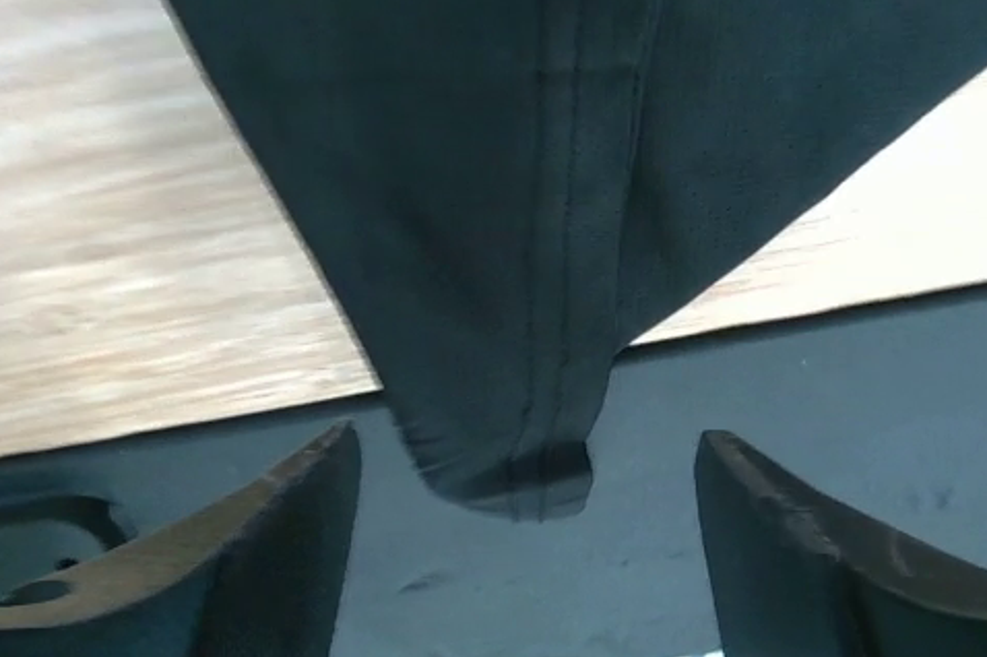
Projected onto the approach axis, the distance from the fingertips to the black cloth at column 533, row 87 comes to 5.5 cm.
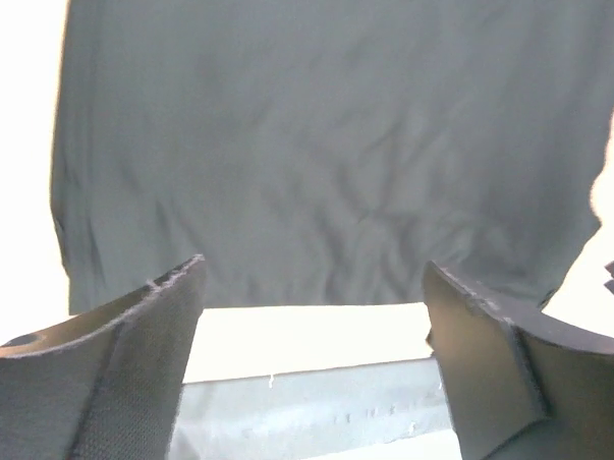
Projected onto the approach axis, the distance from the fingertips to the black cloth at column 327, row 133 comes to 18.6 cm.
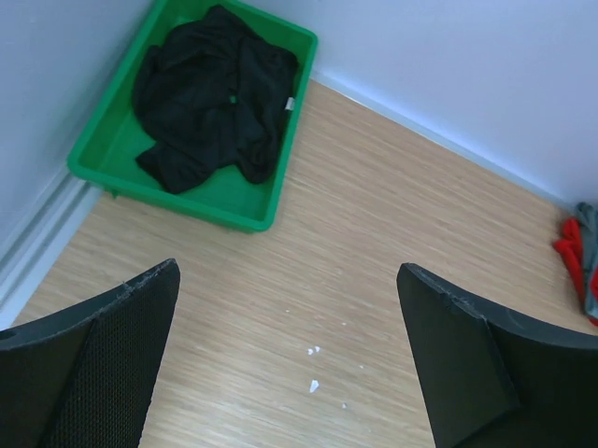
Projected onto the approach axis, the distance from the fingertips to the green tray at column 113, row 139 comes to 32.1 cm.
